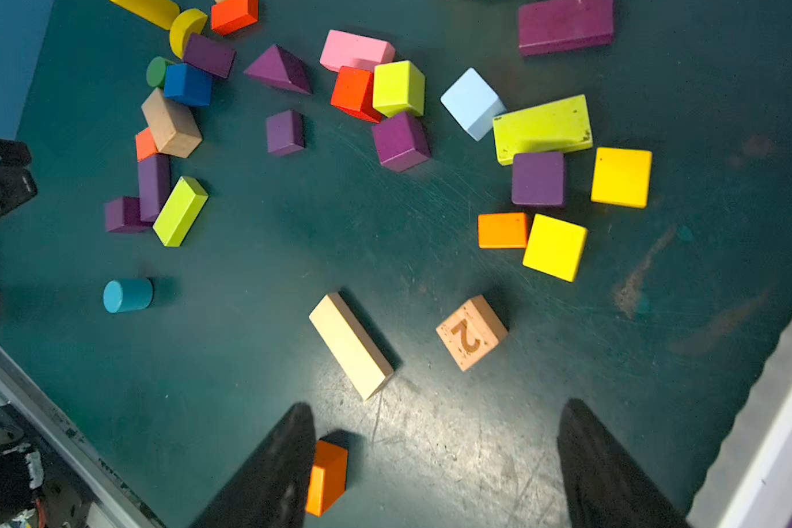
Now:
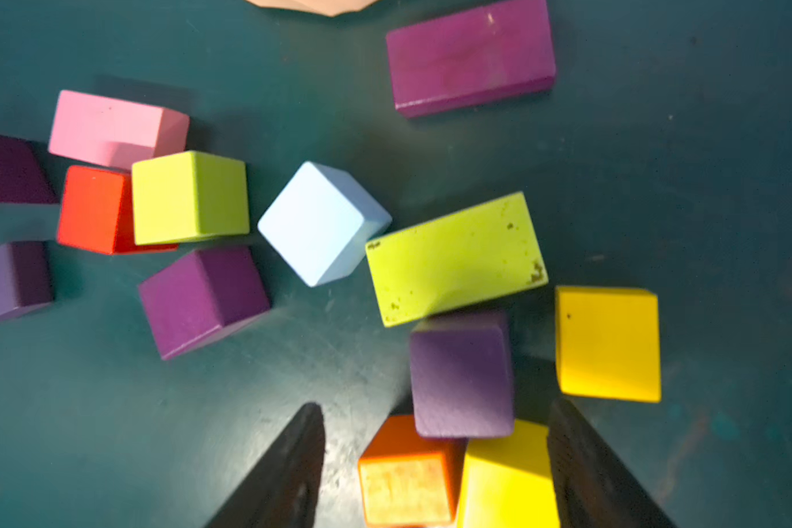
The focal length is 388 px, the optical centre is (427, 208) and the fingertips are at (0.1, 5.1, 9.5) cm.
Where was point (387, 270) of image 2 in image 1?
[503, 132]
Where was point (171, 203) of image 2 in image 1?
[394, 86]
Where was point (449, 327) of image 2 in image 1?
[535, 153]
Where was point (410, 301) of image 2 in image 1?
[514, 148]
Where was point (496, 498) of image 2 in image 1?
[549, 233]
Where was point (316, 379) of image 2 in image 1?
[452, 198]
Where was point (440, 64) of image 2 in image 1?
[548, 24]
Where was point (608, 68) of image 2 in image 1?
[645, 33]
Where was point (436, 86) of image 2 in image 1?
[544, 36]
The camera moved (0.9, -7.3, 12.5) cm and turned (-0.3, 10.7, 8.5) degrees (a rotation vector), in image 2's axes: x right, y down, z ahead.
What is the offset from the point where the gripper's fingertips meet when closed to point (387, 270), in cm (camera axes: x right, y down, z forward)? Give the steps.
In image 1: (503, 132)
Lens distortion: small, but non-square pixels can throw off triangulation
Estimated depth ≈ 14.0 cm
Right of the camera = (x - centre x) · depth / focal length = (387 - 427) · 14.0 / 388 = -1.4 cm
Down from the camera = (y - centre y) · depth / focal length = (270 - 208) · 14.0 / 388 = 2.2 cm
From the fingertips = (right, down, depth) - fingertips = (-1.4, 2.2, 14.0) - (0.1, 5.1, 9.5) = (-1.5, -2.9, 4.5) cm
Is that point where the fingertips would close? no
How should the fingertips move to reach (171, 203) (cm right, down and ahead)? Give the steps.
In image 1: (394, 86)
Lens distortion: small
Without the rotation = (394, 86) rotated by (0.3, -10.7, -8.5) degrees = (300, 91)
Disparity in x = 300 - 171 = 129 px
Pixels from centre = 300 - 427 = -127 px
Depth = (focal length · move right - pixels from centre · move ahead) / disparity = (388 · 0.9 - (-127) · 12.5) / 129 = (349.2 - (-1587.5)) / 129 = 1936.7 / 129 = 15.0 cm
Right of the camera = (x - centre x) · depth / focal length = (171 - 427) · 15.0 / 388 = -9.9 cm
Down from the camera = (y - centre y) · depth / focal length = (203 - 208) · 15.0 / 388 = -0.2 cm
From the fingertips = (right, down, depth) - fingertips = (-9.9, -0.2, 15.0) - (0.1, 5.1, 9.5) = (-10.0, -5.3, 5.5) cm
Is that point where the fingertips would close? no
